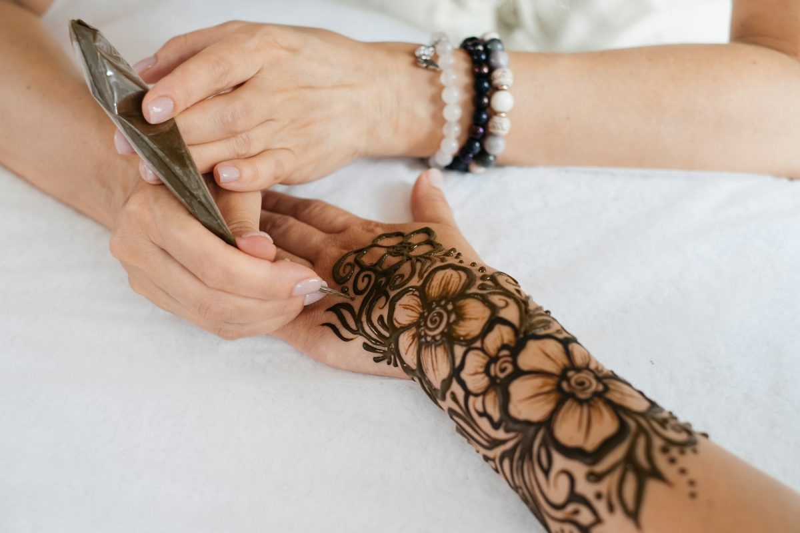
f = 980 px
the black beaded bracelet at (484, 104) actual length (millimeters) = 68
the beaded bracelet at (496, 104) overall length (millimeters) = 64
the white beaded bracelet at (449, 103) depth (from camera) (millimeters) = 481
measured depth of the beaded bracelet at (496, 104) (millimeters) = 477
